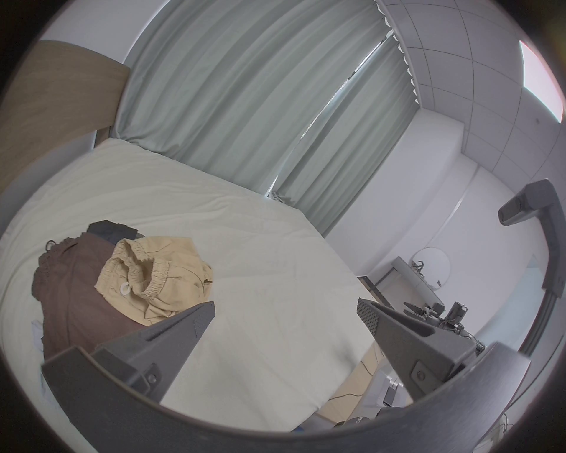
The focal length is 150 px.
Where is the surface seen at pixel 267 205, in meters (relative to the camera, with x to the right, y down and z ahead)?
(-0.136, -0.185, 1.317)

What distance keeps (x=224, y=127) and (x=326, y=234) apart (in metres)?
2.042

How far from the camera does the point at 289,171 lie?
58.44 inches

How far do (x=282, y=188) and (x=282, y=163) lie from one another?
0.291 m

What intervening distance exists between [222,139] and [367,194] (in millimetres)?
2033

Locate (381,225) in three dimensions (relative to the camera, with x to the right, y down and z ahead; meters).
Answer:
(1.397, -0.022, 1.952)

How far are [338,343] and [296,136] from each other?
149.4 centimetres

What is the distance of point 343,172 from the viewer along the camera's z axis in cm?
177.1

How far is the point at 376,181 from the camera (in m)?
2.019

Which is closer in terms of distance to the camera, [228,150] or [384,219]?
[228,150]

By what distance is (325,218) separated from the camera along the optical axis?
7.238 feet

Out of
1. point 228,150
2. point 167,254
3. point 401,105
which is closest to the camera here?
point 167,254

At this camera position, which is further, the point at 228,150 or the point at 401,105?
the point at 401,105

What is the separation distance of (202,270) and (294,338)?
1.176 feet

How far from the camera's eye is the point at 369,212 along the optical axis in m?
2.059

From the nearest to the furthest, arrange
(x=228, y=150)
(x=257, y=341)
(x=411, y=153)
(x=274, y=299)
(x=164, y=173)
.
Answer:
(x=257, y=341), (x=274, y=299), (x=164, y=173), (x=228, y=150), (x=411, y=153)

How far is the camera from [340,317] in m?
0.646

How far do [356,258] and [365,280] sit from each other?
624 mm

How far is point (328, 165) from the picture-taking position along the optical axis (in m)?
1.664

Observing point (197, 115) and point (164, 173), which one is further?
point (197, 115)

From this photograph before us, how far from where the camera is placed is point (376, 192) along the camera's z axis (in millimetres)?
2012

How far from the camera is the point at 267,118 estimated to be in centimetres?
106.0

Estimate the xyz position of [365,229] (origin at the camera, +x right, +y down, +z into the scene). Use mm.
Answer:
(1215, 43, 2080)
